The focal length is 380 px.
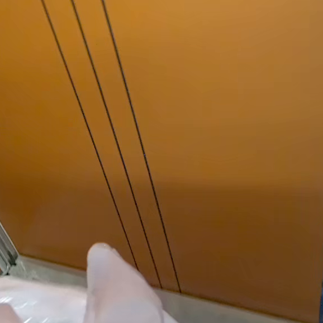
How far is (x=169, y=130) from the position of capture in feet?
1.533

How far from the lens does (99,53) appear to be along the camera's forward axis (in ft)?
1.417

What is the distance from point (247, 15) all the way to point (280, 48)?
0.041 metres

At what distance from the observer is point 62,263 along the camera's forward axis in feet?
2.436

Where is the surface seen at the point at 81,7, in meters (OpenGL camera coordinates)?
(-0.088, 0.150, -0.406)

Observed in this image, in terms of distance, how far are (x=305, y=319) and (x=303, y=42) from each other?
386 mm

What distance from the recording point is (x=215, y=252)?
1.870ft

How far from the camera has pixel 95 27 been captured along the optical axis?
0.415 m

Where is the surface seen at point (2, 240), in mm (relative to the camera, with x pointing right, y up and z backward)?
(-354, -162, -774)

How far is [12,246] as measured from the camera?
78.7cm

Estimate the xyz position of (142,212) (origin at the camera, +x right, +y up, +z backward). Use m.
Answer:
(-0.033, -0.073, -0.570)

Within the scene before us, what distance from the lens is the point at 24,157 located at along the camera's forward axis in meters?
0.582

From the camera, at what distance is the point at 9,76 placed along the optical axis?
1.610 feet

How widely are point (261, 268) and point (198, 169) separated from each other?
175 millimetres

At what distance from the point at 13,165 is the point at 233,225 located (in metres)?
0.354

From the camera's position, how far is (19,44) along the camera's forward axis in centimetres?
45.5
